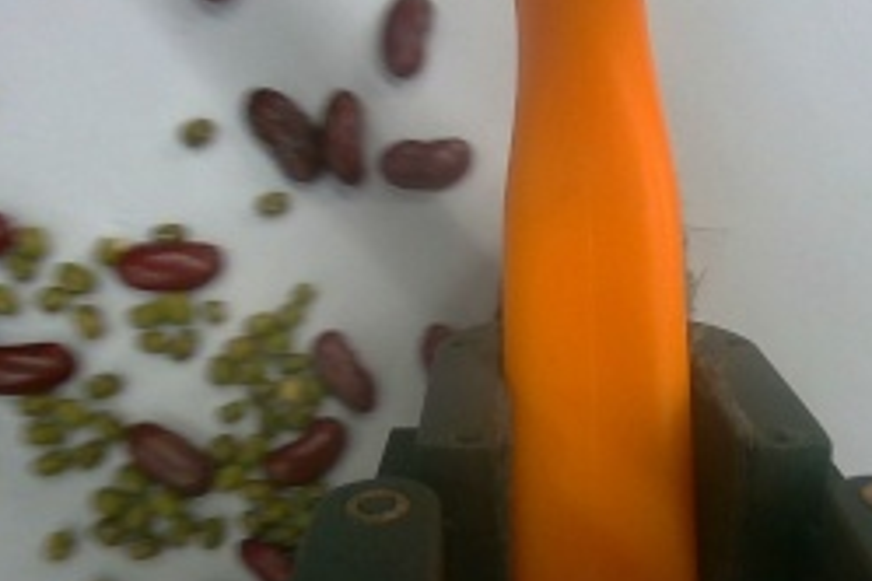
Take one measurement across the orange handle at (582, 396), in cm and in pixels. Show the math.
Actual size ≈ 1.8 cm
Edges: (513, 398), (688, 393)
Size in pixels = √((688 - 513)² + (398 - 393)²) = 175 px
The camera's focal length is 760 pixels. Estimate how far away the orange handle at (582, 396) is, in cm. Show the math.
Distance from the camera = focal length · actual size / size in pixels = 760 · 1.8 / 175 = 7.8 cm
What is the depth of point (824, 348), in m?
0.164
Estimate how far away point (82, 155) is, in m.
0.123
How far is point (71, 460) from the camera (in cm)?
11.8
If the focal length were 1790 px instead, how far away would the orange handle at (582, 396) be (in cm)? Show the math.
Distance from the camera = focal length · actual size / size in pixels = 1790 · 1.8 / 175 = 18.4 cm
